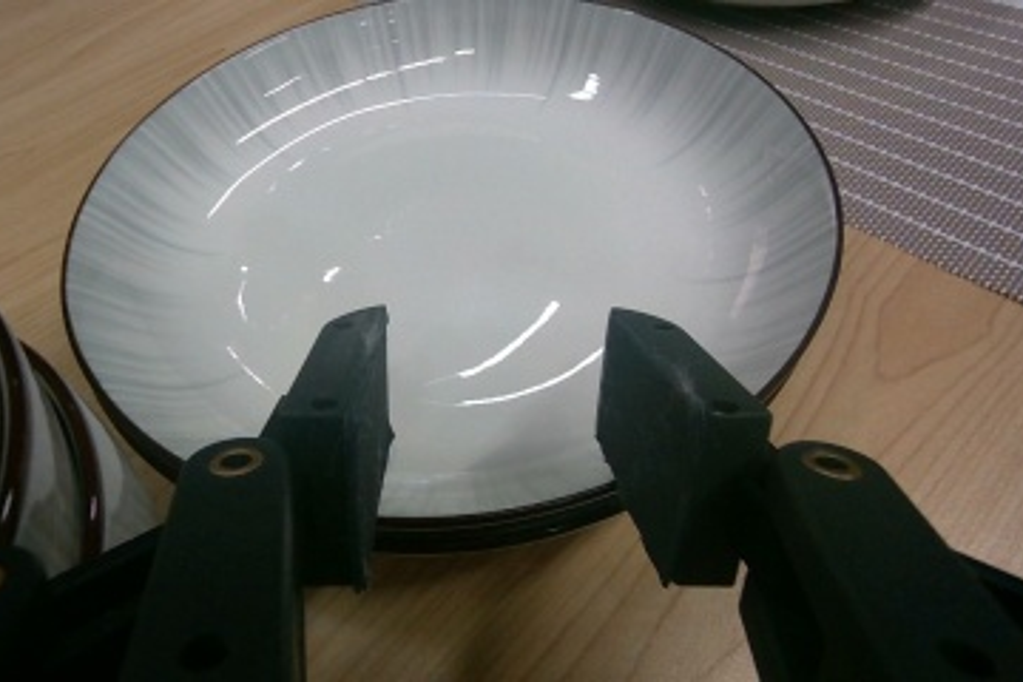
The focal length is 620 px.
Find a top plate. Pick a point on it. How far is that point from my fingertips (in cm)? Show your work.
Where the fingertips would meet: at (493, 383), depth ≈ 11.4 cm
Top plate: at (501, 166), depth ≈ 19.1 cm
Forward = object depth - fingertip depth = 19.1 - 11.4 = 7.7 cm
Right of the fingertips ≈ 0.9 cm
Down from the fingertips ≈ -6.2 cm
Distance = √(forward² + right² + down²) = √(7.7² + 0.9² + (-6.2)²) = 9.9 cm
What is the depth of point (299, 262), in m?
0.175
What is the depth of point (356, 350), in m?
0.088
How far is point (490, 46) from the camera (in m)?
0.204
